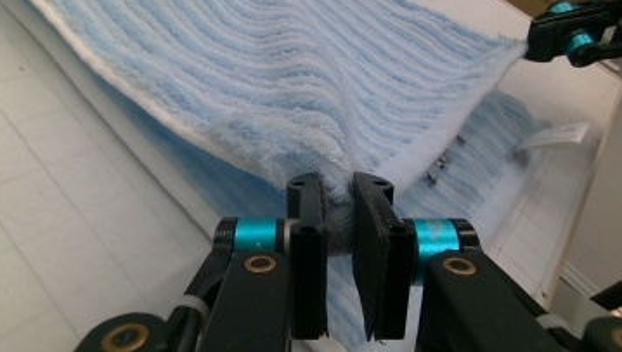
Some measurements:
In the comparison between the spot at pixel (x=260, y=56) and the spot at pixel (x=181, y=231), the closer to the camera is the spot at pixel (x=181, y=231).
The range offset of the spot at pixel (x=434, y=32) beyond the spot at pixel (x=146, y=156) is 12.1 cm.
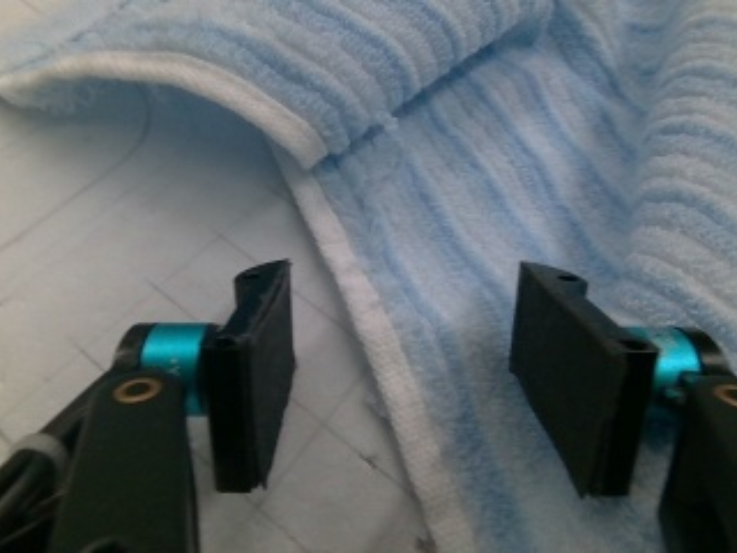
In the comparison between the spot at pixel (x=602, y=381) and the spot at pixel (x=49, y=74), the closer to the camera is the spot at pixel (x=602, y=381).
The range offset of the spot at pixel (x=321, y=236) beyond the spot at pixel (x=137, y=328) is 4.7 cm.
